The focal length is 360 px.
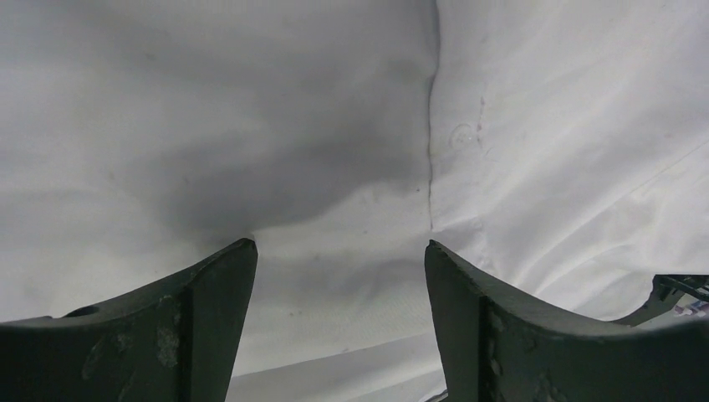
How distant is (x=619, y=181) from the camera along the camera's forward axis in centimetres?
18.3

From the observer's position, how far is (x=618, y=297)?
11.98 inches

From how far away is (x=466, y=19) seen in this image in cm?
12.9

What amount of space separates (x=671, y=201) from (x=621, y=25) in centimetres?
16.3

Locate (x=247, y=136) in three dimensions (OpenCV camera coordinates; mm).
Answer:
(-37, -23, 125)

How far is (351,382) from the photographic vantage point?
0.198 meters

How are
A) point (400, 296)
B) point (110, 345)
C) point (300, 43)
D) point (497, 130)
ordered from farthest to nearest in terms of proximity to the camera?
1. point (400, 296)
2. point (497, 130)
3. point (300, 43)
4. point (110, 345)

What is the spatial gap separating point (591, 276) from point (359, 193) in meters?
0.209

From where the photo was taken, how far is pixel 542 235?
0.615 feet

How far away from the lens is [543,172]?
0.188m

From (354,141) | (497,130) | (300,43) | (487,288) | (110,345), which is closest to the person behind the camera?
(110,345)

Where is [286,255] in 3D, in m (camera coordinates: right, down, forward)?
(-0.030, 0.023, 0.160)

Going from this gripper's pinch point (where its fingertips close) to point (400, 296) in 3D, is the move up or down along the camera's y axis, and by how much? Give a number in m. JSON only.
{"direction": "down", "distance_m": 0.030}

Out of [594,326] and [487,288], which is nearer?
[594,326]

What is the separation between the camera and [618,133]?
18.5cm

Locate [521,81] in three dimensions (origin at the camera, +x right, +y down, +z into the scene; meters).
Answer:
(0.072, -0.052, 0.153)

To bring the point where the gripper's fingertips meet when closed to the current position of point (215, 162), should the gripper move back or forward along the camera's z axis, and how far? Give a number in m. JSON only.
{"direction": "back", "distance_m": 0.023}

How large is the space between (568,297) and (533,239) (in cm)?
10.6

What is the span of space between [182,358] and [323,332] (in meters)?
0.101

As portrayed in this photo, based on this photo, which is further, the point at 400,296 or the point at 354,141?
the point at 400,296

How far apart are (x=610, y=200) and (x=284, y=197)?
0.545 feet

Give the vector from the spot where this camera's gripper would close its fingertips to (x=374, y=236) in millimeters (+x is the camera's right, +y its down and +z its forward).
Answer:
(16, -2, 24)

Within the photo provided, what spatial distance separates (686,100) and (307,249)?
7.94 inches

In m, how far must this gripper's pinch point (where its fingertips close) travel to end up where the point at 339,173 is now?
0.029

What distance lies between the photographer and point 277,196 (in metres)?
0.143

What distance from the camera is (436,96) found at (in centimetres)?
14.2

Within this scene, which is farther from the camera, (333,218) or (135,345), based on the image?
(333,218)
